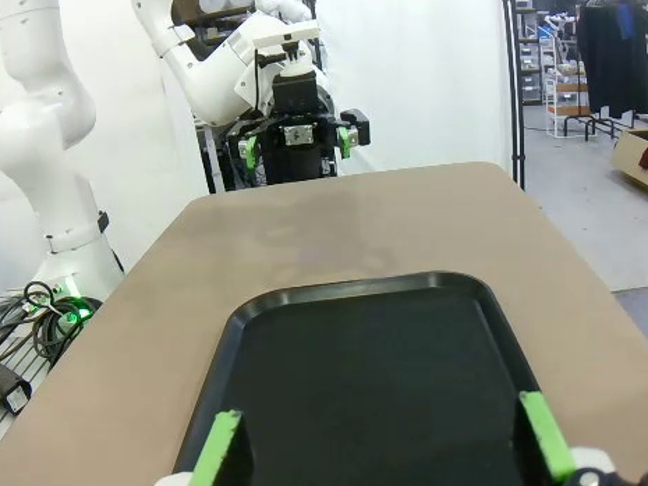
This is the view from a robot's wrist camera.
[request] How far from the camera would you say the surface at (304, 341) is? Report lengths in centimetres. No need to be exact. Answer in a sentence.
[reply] Seen from the camera, the surface at (304, 341) lies at a depth of 45 centimetres.
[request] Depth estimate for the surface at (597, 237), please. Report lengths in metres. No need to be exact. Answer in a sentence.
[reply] The distance from the camera to the surface at (597, 237) is 2.51 metres.
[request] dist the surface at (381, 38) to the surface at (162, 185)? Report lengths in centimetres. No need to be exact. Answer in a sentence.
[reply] The Euclidean distance from the surface at (381, 38) to the surface at (162, 185) measures 116 centimetres.
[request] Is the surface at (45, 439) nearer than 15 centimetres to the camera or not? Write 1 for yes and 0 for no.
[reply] 0
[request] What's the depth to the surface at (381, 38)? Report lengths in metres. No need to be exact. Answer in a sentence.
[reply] The camera is separated from the surface at (381, 38) by 2.15 metres.
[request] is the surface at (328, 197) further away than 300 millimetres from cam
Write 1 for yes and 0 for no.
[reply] 1
